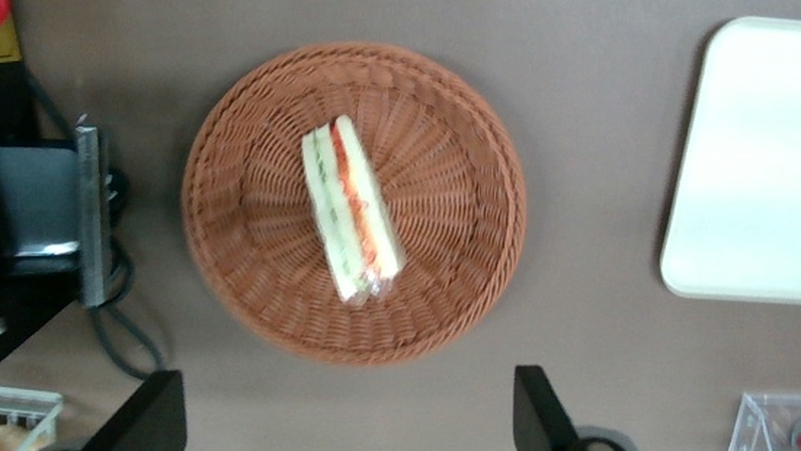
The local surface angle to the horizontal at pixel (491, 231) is 61°.
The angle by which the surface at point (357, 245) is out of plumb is 54°.
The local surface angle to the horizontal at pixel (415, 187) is 2°.
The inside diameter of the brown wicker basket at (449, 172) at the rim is 27.3 cm.
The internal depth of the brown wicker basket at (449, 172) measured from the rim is 4.3 cm.
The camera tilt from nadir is 21°.
